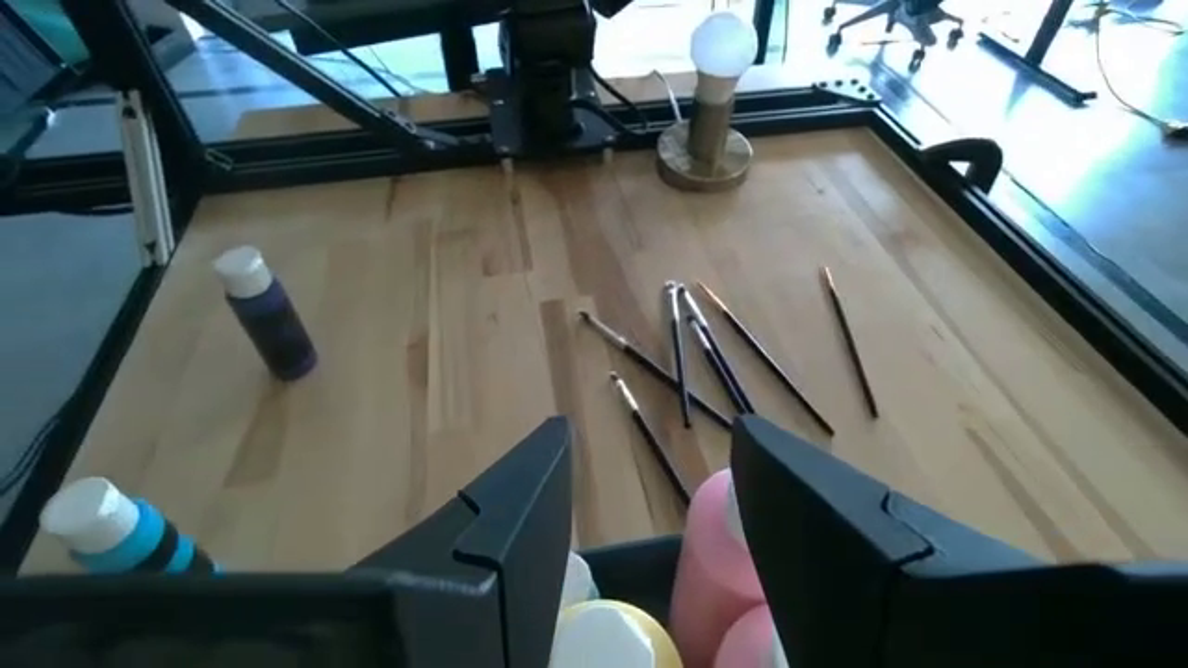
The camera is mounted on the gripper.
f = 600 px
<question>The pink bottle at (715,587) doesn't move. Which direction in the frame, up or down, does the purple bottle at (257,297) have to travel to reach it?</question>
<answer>Down</answer>
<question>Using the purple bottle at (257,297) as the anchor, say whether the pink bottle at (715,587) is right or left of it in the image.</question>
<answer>Right</answer>
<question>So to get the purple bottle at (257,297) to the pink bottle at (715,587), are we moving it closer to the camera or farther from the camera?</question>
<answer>Closer</answer>
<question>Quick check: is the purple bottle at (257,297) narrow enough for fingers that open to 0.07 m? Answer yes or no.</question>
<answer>Yes</answer>
